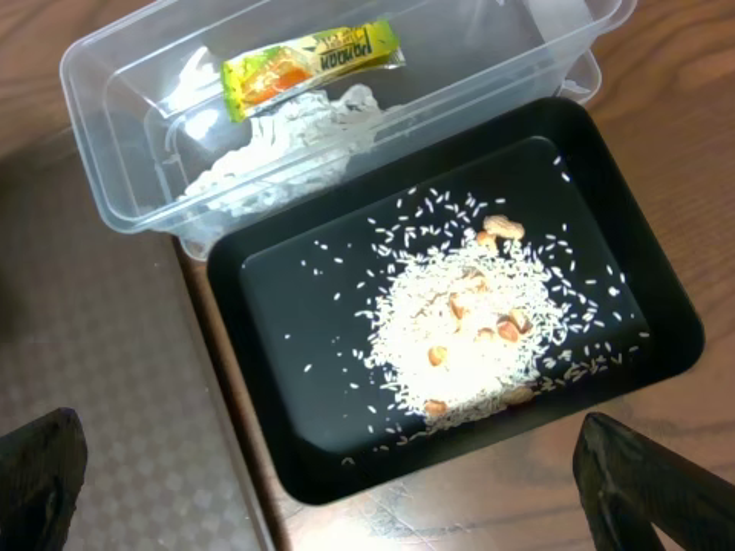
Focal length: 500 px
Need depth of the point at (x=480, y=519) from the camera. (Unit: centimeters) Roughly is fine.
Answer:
34 centimeters
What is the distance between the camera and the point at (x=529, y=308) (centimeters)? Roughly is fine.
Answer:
35 centimeters
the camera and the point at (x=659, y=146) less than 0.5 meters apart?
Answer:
yes
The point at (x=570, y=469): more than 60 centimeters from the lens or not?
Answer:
no
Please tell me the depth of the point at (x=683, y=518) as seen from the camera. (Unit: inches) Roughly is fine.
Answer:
3 inches
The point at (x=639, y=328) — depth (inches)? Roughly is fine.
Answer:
14 inches
